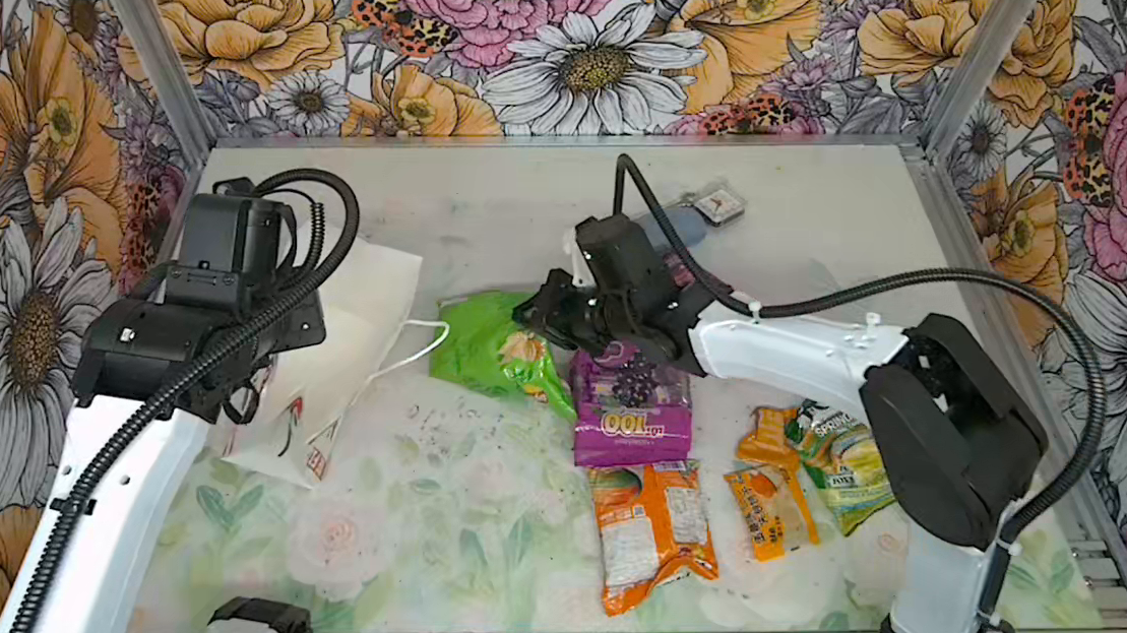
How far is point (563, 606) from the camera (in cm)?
80.6
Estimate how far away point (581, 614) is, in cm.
80.2
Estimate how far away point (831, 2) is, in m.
1.09
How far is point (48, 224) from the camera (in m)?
0.88
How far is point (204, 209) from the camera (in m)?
0.51
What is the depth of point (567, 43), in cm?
112.7
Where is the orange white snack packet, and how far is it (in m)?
(654, 526), 0.815 m
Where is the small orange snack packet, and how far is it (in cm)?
(770, 497), 86.2 cm
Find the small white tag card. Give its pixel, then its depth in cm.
(717, 206), 112.5 cm
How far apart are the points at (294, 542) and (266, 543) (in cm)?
2.8
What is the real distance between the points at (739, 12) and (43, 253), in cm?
93.1
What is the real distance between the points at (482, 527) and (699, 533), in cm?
23.7
